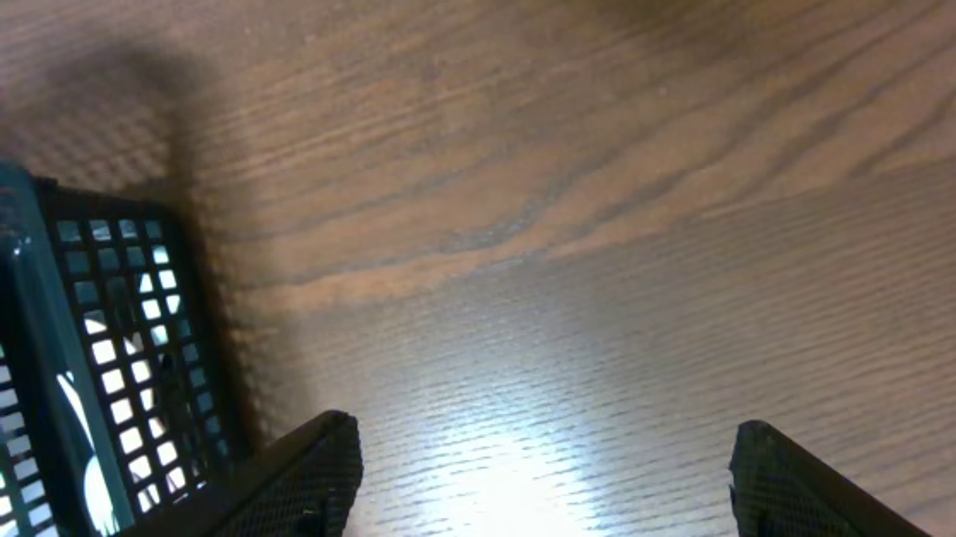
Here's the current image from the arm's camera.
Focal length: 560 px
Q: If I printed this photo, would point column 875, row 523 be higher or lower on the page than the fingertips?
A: lower
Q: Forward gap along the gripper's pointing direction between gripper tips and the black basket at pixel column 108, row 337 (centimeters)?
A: 11.1
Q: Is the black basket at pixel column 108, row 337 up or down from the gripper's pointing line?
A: down
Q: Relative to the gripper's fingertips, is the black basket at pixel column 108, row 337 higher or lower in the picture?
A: higher
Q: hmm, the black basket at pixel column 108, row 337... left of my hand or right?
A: left
